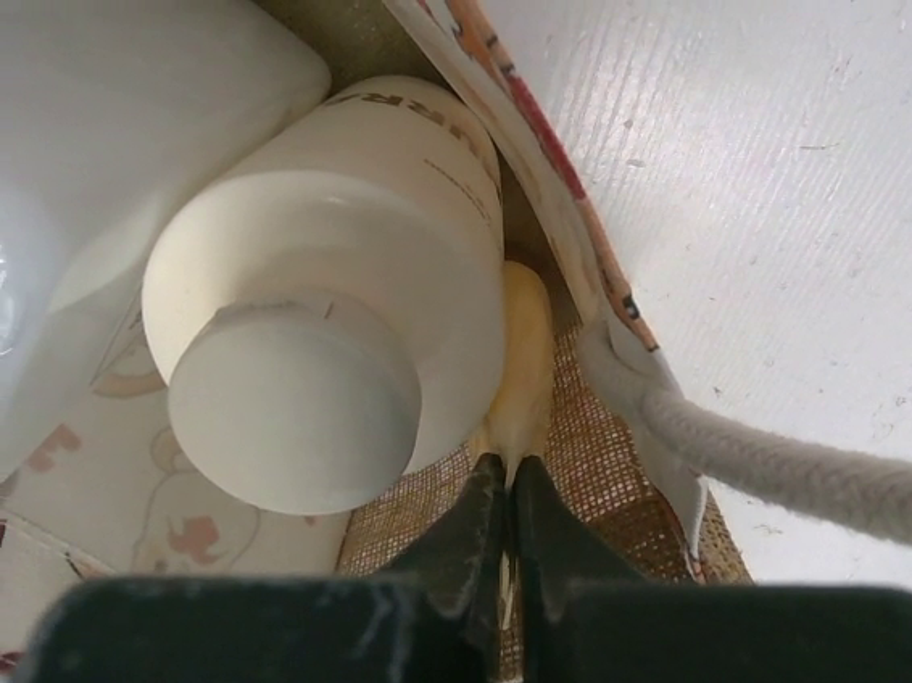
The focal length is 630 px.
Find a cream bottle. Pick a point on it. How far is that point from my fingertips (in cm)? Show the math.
Where the fingertips would meet: pixel (512, 465), depth: about 14.9 cm
Cream bottle: pixel (324, 322), depth: about 9.3 cm
Ahead = object depth - fingertip depth = 9.3 - 14.9 = -5.6 cm
Right of the fingertips: about -2.7 cm
Down from the fingertips: about -2.8 cm
Total distance = sqrt(ahead^2 + right^2 + down^2) = sqrt((-5.6)^2 + (-2.7)^2 + (-2.8)^2) = 6.8 cm
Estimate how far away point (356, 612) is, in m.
0.033
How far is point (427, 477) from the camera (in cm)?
22.2
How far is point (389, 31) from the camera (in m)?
0.201
